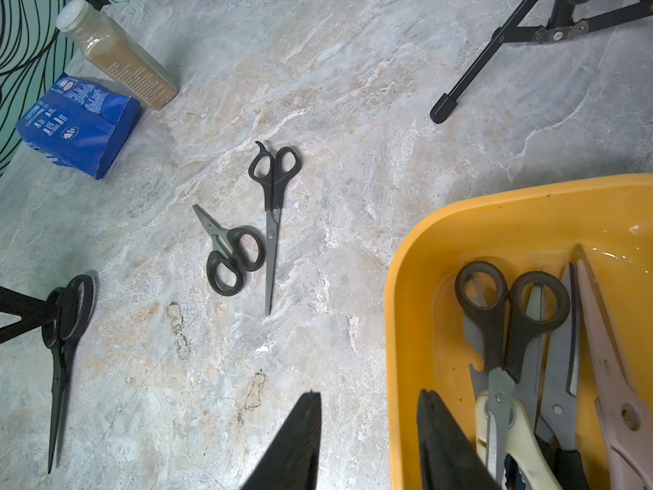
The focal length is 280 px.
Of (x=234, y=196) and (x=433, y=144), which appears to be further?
(x=234, y=196)

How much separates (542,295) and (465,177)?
0.098 meters

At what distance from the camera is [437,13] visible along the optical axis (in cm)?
26.3

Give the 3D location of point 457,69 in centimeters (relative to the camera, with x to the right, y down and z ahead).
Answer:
(11.6, -14.5, 23.9)

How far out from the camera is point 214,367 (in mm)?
259

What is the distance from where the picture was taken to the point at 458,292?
17.0 centimetres

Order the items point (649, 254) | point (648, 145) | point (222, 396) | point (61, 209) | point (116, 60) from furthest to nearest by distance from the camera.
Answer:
point (61, 209) > point (116, 60) > point (222, 396) > point (648, 145) > point (649, 254)

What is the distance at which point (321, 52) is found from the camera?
31.1cm

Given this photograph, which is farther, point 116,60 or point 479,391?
point 116,60

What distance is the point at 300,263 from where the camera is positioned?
25.2 centimetres

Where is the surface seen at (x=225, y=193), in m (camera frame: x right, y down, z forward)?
(-0.102, -0.050, 0.310)

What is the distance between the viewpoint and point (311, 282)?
24.3 centimetres

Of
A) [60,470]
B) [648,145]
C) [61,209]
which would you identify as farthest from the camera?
[61,209]

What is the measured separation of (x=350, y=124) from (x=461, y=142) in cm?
10.4

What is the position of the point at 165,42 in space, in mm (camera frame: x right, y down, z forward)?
(-225, -267, 437)

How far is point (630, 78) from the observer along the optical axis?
0.180 metres

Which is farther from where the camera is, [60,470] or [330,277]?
[60,470]

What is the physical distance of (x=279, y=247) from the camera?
265 millimetres

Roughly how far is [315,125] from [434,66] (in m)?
0.122

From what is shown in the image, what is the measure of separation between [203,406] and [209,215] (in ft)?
0.542

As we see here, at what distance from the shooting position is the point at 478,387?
0.492 feet

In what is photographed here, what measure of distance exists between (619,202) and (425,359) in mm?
127

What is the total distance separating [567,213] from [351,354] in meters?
0.162
